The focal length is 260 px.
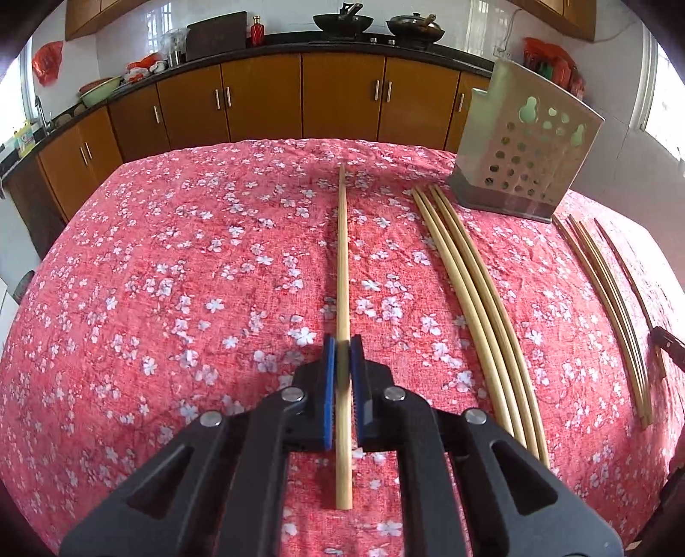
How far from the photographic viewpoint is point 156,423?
91mm

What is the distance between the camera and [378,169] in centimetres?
24.2

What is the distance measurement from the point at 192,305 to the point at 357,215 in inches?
5.16

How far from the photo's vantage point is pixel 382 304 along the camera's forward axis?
144 millimetres

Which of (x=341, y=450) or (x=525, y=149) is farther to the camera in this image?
(x=525, y=149)

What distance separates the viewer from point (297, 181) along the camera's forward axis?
0.221 metres

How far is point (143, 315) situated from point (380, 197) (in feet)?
0.649

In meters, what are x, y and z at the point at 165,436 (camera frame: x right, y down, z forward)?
(-0.084, 0.075, 0.088)

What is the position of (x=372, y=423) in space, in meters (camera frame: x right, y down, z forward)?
(0.008, 0.039, 0.065)

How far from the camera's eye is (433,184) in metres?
0.234

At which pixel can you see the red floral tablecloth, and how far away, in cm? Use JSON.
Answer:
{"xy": [171, 279], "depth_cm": 14.7}

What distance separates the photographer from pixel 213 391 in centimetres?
10.7

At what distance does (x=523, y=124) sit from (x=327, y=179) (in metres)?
0.179

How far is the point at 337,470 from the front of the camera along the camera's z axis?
0.289 ft

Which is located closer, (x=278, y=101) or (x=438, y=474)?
(x=438, y=474)

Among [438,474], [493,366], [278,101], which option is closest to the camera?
[438,474]

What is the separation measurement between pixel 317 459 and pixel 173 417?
0.236 feet

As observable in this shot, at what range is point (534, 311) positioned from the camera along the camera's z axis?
0.145 metres
